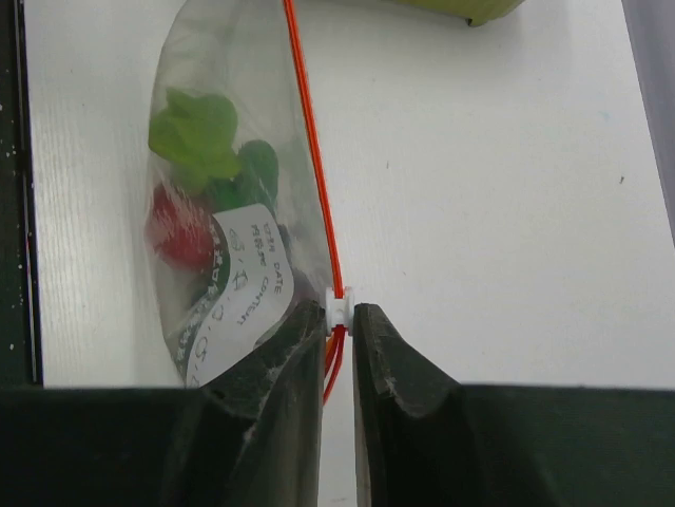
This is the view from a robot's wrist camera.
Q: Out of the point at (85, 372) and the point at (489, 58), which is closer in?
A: The point at (85, 372)
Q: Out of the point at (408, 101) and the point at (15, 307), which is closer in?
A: The point at (15, 307)
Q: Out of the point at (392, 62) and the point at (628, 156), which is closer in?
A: The point at (392, 62)
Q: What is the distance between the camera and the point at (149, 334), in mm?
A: Approximately 360 mm
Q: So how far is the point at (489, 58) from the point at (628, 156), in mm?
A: Approximately 225 mm
